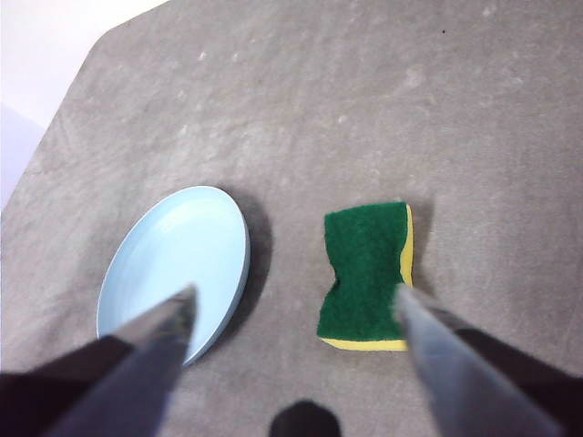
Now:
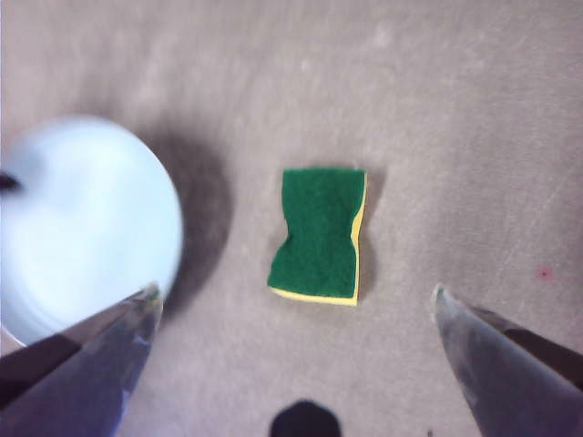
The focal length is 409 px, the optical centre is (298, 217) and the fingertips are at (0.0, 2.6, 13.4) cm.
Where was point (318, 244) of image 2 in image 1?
[364, 283]
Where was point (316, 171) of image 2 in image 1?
[356, 209]
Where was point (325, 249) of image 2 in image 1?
[372, 288]
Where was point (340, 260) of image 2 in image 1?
[390, 298]
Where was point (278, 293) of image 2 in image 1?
[331, 344]
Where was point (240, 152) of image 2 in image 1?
[288, 209]
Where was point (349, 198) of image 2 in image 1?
[392, 230]
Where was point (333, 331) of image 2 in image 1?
[398, 384]
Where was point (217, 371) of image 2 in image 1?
out of view
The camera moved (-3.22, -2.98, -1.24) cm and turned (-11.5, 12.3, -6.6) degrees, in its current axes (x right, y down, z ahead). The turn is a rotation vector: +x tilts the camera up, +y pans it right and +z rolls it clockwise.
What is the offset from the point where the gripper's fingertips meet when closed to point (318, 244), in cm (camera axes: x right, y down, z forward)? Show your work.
Same point in image 1: (364, 283)
Lens distortion: small
With the camera's turn undone = (364, 283) rotated by (11.5, -12.3, 6.6) degrees = (272, 202)
Disparity in x = 272 − 318 = -46 px
Pixels from centre = 272 − 298 = -26 px
Depth = (focal length × move right − pixels from centre × move ahead) ÷ disparity = (409 × (-3.22) − (-26) × (-1.24)) ÷ (-46) = (-1316.98 − 32.24) ÷ (-46) = -1349.22 ÷ (-46) = 29.3 cm
Right of the camera = (x − centre x) × depth ÷ focal length = (318 − 298) × 29.3 ÷ 409 = 1.4 cm
Down from the camera = (y − centre y) × depth ÷ focal length = (244 − 217) × 29.3 ÷ 409 = 1.9 cm
Offset = (right, down, depth) − fingertips = (1.4, 1.9, 29.3) − (0.0, 2.6, 13.4) = (1.4, -0.7, 15.9) cm
Between the fingers? no
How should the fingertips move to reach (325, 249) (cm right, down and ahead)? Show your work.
Same point in image 1: (372, 288)
Lens distortion: small
With the camera's turn undone = (372, 288) rotated by (11.5, -12.3, 6.6) degrees = (279, 207)
Disparity in x = 279 − 325 = -46 px
Pixels from centre = 279 − 298 = -19 px
Depth = (focal length × move right − pixels from centre × move ahead) ÷ disparity = (409 × (-3.22) − (-19) × (-1.24)) ÷ (-46) = (-1316.98 − 23.56) ÷ (-46) = -1340.54 ÷ (-46) = 29.1 cm
Right of the camera = (x − centre x) × depth ÷ focal length = (325 − 298) × 29.1 ÷ 409 = 1.9 cm
Down from the camera = (y − centre y) × depth ÷ focal length = (249 − 217) × 29.1 ÷ 409 = 2.3 cm
Offset = (right, down, depth) − fingertips = (1.9, 2.3, 29.1) − (0.0, 2.6, 13.4) = (1.9, -0.3, 15.7) cm
Between the fingers? no
